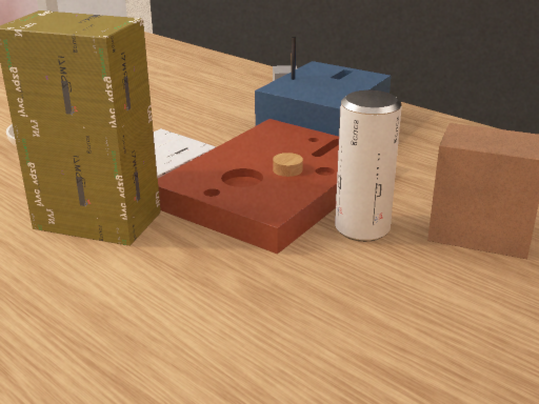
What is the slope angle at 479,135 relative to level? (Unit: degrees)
0°

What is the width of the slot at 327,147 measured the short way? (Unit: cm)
1.2 centimeters

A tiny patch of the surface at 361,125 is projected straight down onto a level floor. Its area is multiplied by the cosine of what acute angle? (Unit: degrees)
90°

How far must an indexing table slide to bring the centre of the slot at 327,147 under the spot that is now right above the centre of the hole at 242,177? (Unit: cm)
11.9 centimeters

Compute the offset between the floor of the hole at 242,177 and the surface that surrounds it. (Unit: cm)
0.9 centimeters

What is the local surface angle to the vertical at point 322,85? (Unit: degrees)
90°

